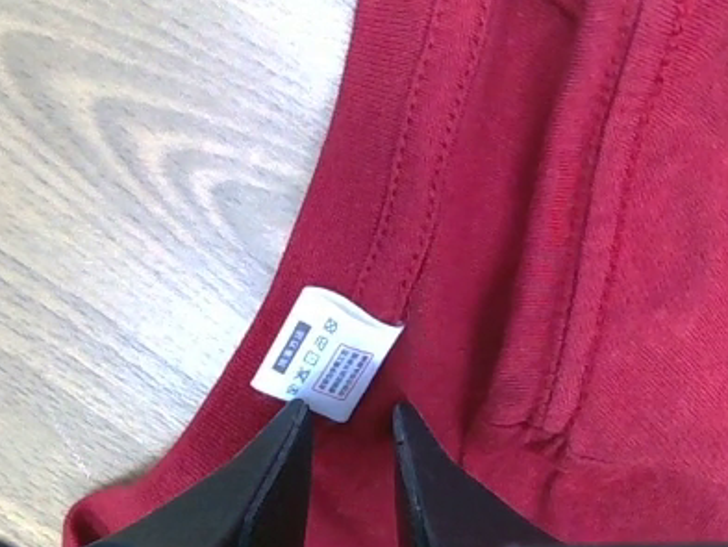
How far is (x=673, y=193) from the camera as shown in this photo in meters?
0.14

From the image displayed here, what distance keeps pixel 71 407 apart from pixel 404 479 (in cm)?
9.2

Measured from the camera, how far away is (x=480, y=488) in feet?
0.31

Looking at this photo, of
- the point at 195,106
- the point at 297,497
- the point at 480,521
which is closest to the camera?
the point at 480,521

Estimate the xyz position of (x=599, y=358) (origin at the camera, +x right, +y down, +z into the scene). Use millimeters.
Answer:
(46, 17, 139)

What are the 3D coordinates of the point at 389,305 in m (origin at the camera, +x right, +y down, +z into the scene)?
(0.005, 0.006, 0.143)

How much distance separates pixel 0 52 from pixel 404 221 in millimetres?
88

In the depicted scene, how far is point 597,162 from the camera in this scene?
0.13m

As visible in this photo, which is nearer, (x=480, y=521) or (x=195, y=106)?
(x=480, y=521)

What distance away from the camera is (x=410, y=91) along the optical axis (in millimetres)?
137

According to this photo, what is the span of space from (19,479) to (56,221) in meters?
0.06

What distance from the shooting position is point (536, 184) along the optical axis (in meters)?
0.14

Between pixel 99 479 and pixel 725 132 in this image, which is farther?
pixel 99 479

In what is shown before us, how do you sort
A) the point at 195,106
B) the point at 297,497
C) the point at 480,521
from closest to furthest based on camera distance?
the point at 480,521 → the point at 297,497 → the point at 195,106

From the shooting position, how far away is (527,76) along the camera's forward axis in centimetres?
13.8

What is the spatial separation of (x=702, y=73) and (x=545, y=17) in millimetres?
30

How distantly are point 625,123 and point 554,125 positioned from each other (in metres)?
0.01

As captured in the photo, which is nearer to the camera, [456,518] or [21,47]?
[456,518]

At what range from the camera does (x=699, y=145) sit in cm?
13.4

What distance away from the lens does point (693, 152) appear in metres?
0.13

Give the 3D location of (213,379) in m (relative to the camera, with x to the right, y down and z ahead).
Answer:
(-0.032, 0.023, 0.155)

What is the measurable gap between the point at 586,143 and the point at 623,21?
22 mm

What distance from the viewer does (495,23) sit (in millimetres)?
136
